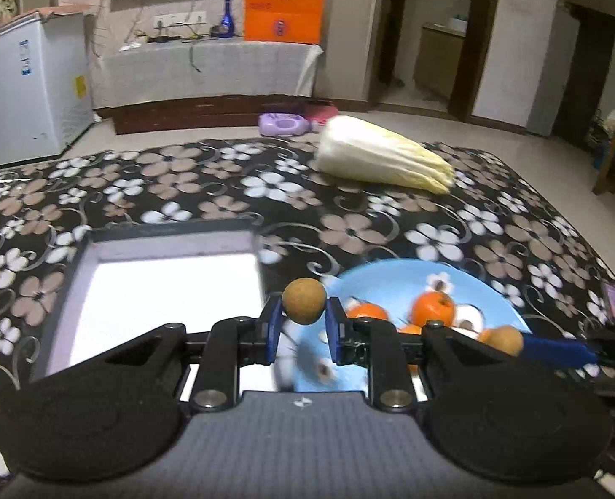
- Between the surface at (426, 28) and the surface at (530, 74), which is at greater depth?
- the surface at (426, 28)
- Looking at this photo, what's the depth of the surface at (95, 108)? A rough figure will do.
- approximately 1.6 m
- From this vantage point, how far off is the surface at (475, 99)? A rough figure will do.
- approximately 2.2 m
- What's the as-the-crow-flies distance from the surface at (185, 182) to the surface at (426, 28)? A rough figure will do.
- approximately 3.5 m
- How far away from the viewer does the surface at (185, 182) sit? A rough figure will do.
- approximately 0.4 m
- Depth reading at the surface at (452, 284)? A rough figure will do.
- approximately 0.3 m
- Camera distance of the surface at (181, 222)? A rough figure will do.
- approximately 0.3 m
